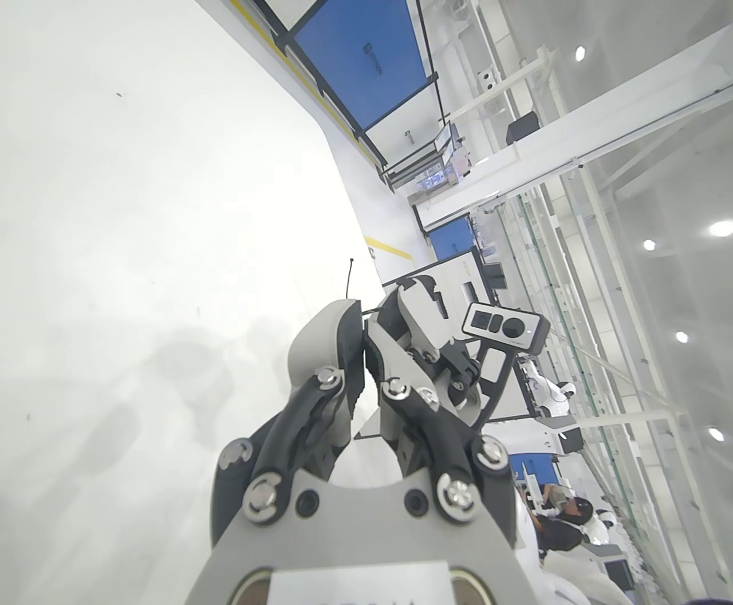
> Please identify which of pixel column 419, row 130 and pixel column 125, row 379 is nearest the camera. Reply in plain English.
Pixel column 125, row 379 sits closer.
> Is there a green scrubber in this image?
Nope.
